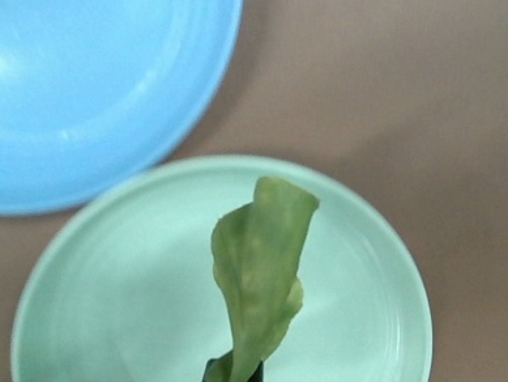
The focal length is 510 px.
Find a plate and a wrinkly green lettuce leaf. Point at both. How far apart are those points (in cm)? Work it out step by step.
Plate: at (43, 30), depth: about 21.9 cm
Wrinkly green lettuce leaf: at (257, 240), depth: about 14.3 cm
Offset in the image plane: about 12.7 cm
Depth offset = 21.9 - 14.3 = 7.6 cm
Distance = sqrt(offset in the image plane^2 + depth offset^2) = sqrt(12.7^2 + 7.6^2) = 14.8 cm
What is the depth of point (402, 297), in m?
0.248
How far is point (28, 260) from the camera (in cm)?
24.3
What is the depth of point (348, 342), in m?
0.258
